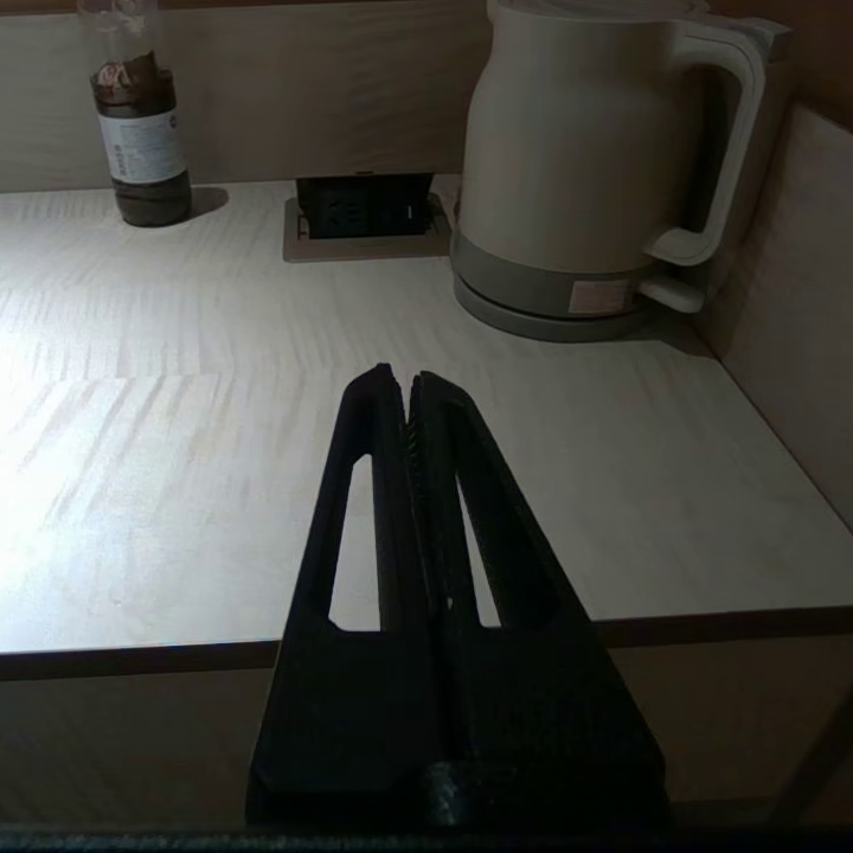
The real-world width of the white care label at (145,158) is close to 0.059 m.
The range from the camera to the white care label at (145,158) is 0.616 m.
